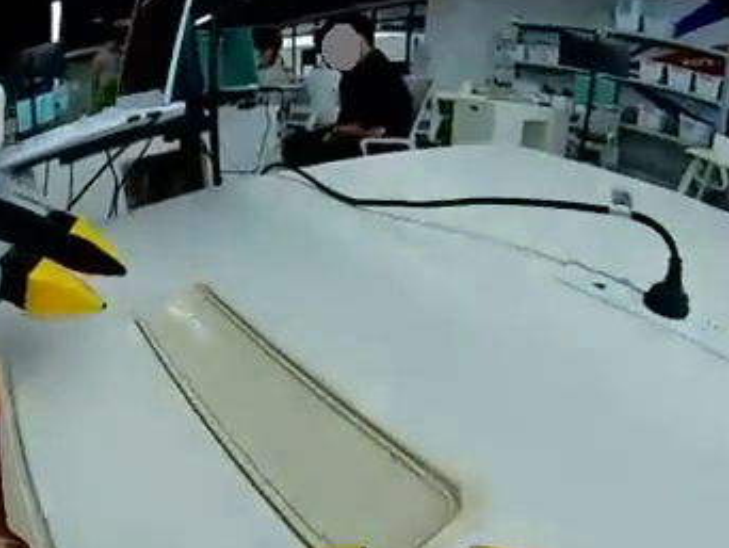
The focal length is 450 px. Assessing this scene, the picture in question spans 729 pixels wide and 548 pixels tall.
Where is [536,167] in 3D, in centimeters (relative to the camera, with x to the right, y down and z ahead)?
(29.6, -19.7, 74.2)

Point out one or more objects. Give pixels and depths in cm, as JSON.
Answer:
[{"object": "black plug", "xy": [666, 295], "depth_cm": 26.5}]

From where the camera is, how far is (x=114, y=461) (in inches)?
6.38

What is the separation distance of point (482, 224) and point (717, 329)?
240 millimetres

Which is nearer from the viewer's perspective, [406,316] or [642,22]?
[406,316]

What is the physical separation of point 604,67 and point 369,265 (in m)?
3.586

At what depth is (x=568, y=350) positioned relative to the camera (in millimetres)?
234

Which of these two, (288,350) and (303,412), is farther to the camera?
(288,350)

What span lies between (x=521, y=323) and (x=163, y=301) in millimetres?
239

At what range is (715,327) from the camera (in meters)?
0.257

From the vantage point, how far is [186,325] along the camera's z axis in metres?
0.263

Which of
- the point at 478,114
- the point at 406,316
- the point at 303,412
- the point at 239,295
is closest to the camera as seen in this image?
the point at 303,412

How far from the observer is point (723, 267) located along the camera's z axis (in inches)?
14.48

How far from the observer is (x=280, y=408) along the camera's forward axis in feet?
0.639

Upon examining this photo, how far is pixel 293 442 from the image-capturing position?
0.175 metres

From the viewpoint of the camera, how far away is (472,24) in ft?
16.068

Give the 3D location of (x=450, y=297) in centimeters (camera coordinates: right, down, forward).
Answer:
(5.6, 1.5, 29.1)

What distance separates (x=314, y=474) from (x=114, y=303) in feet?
0.725
